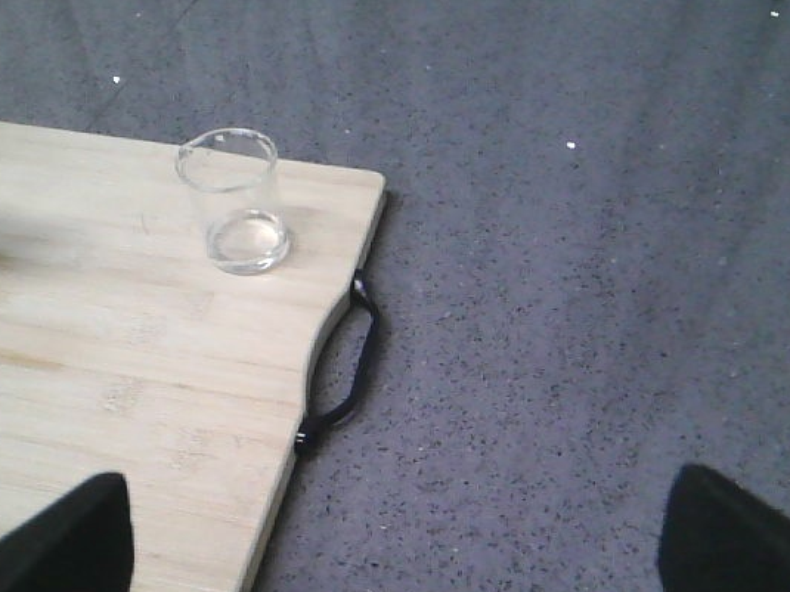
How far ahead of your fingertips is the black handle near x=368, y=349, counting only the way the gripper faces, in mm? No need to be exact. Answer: 235mm
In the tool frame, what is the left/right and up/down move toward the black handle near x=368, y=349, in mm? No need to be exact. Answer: left 17mm, down 67mm
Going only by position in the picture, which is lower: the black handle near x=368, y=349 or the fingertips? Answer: the fingertips
